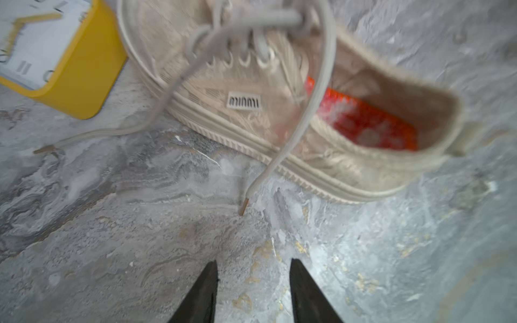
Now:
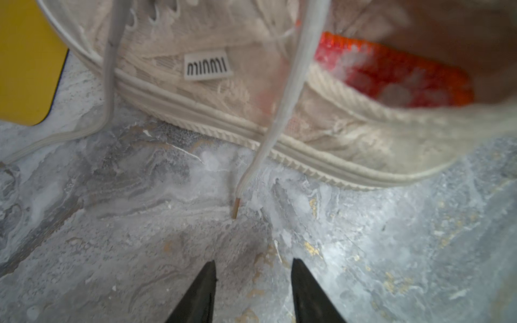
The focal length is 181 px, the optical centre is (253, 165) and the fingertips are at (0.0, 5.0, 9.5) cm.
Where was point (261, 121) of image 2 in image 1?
[275, 143]
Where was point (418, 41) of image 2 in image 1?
[387, 103]
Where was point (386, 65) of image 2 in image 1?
[365, 115]
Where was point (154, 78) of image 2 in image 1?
[202, 102]
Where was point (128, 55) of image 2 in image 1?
[185, 83]
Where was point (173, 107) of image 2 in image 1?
[210, 123]
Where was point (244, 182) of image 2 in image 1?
[253, 187]
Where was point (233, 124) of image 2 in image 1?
[253, 141]
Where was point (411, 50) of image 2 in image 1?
[382, 107]
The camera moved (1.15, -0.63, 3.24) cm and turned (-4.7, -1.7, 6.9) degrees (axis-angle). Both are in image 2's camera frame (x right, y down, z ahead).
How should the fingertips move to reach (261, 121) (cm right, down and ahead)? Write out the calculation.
Same point in image 1: (275, 143)
Lens distortion: small
Corrected for the turn = (275, 143) rotated by (4.7, 1.7, -6.9) degrees = (277, 125)
Shift in x = 277 - 261 = 16 px
Pixels from centre = 277 - 253 = 24 px
Depth = (focal length × move right - pixels from centre × move ahead) / shift = (181 × 1.15 - 24 × 3.24) / 16 = (208.15 - 77.76) / 16 = 130.39 / 16 = 8.1 cm
Right of the camera ≈ 0.3 cm
Down from the camera ≈ -1.8 cm
Offset = (right, down, depth) - fingertips = (0.3, -1.8, 8.1) - (0.0, 5.0, 9.5) = (0.3, -6.8, -1.4) cm
Is that point where the fingertips would close? no
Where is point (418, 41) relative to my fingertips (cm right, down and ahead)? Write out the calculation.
Same point in image 1: (387, 103)
Lens distortion: small
Corrected for the turn = (387, 103) rotated by (4.7, 1.7, -6.9) degrees = (391, 67)
Shift in x = 391 - 418 = -27 px
Pixels from centre = 391 - 253 = 138 px
Depth = (focal length × move right - pixels from centre × move ahead) / shift = (181 × 1.15 - 138 × 3.24) / (-27) = (208.15 - 447.12) / (-27) = -238.97 / (-27) = 8.9 cm
Right of the camera ≈ 8.1 cm
Down from the camera ≈ -5.7 cm
Offset = (right, down, depth) - fingertips = (8.1, -5.7, 8.9) - (0.0, 5.0, 9.5) = (8.1, -10.7, -0.6) cm
Is that point where the fingertips would close? no
